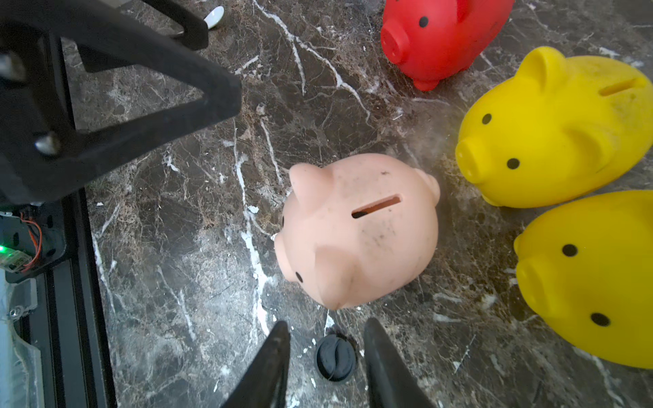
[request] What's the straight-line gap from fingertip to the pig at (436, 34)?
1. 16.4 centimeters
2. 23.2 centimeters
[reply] 2
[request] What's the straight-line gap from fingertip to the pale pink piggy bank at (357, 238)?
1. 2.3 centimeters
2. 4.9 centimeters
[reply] 2
